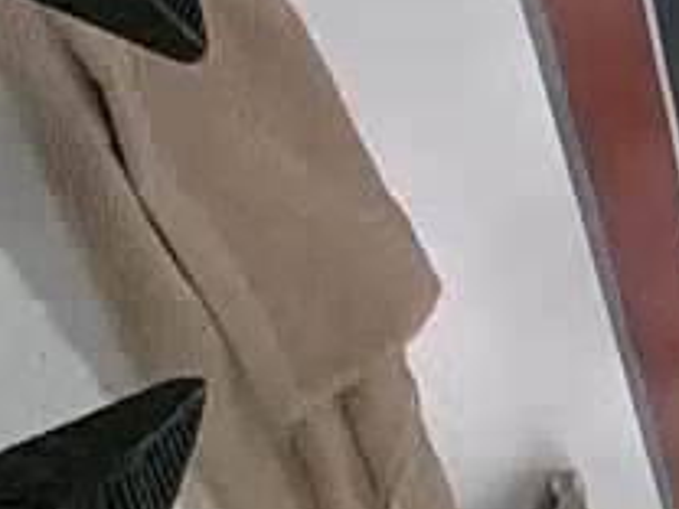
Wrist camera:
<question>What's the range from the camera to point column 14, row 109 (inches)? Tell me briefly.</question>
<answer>The depth of point column 14, row 109 is 10.9 inches.</answer>
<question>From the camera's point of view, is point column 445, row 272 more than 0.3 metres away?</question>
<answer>yes</answer>
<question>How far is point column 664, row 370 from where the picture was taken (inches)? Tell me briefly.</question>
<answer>Point column 664, row 370 appears at a camera distance of 111.1 inches.</answer>
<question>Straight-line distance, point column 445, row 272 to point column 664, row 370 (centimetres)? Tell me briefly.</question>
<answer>distance from point column 445, row 272 to point column 664, row 370 is roughly 276.3 centimetres</answer>
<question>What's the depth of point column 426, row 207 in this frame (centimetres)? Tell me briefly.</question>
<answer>Point column 426, row 207 lies at roughly 42.0 centimetres from the camera.</answer>
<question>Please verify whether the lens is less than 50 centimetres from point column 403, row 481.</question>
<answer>yes</answer>
